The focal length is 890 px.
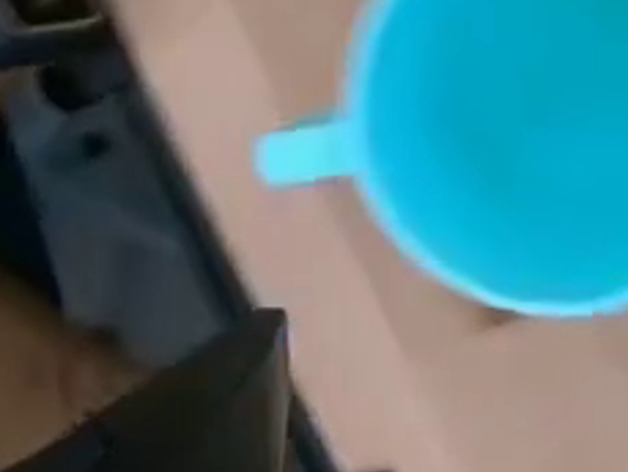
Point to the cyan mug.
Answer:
(563, 105)

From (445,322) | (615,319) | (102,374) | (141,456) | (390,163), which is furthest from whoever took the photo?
(102,374)

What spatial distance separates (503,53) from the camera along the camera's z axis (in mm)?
240

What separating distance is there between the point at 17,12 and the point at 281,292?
12.9 centimetres

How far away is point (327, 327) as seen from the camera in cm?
32.2

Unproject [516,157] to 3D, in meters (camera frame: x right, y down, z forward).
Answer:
(0.058, -0.022, 0.248)

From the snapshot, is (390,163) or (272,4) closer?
(390,163)

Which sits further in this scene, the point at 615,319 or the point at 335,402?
the point at 335,402

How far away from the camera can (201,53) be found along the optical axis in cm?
31.3

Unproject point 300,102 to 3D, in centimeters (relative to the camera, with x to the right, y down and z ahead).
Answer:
(-0.4, -4.5, 30.2)

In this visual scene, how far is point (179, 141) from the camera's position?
32.7 centimetres

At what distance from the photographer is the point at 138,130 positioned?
334 millimetres

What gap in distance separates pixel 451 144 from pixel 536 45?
0.039 metres

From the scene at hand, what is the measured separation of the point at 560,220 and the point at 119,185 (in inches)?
43.45

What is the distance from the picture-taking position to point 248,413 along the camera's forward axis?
8.6 centimetres

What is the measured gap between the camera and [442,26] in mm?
213

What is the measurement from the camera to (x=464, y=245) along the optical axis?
0.673ft

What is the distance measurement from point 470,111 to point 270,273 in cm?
11.3
